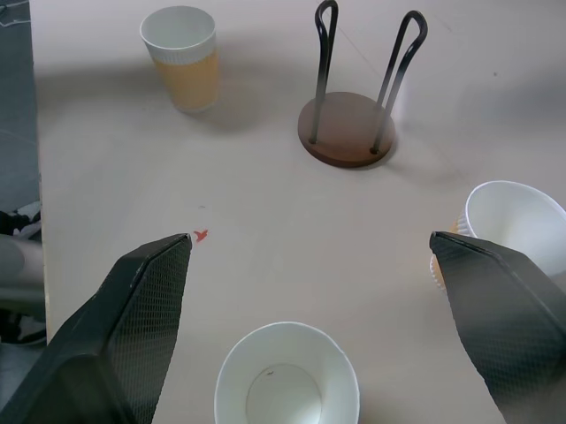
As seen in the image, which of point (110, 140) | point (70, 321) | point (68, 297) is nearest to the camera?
point (70, 321)

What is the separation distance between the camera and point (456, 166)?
35.9 cm

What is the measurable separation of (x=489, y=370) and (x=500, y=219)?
229mm

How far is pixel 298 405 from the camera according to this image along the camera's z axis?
0.774 ft

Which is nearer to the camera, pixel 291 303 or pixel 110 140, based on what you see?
pixel 291 303

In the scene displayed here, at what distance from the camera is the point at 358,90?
0.415m

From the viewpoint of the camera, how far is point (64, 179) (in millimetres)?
333

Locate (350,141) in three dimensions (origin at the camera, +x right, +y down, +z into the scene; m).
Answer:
(0.073, -0.074, 0.361)

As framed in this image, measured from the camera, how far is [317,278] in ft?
0.954

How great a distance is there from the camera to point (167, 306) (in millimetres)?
83

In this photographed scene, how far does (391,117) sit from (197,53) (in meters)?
0.216

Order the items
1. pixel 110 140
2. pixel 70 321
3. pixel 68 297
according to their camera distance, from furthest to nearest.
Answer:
pixel 110 140
pixel 68 297
pixel 70 321

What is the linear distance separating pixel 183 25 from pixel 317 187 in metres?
0.215

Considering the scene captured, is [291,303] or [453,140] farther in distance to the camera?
[453,140]

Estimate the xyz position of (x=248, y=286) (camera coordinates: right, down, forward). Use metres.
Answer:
(-0.026, 0.060, 0.284)

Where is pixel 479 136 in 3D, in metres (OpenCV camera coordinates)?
(0.220, -0.085, 0.381)

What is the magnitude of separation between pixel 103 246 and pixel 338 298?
20.4cm

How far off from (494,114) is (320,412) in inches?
14.62

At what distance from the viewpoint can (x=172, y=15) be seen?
34.4 cm

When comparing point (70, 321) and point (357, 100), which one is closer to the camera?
point (70, 321)

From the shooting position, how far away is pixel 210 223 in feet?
1.019

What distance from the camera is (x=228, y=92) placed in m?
0.405

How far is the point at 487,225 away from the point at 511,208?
20 millimetres
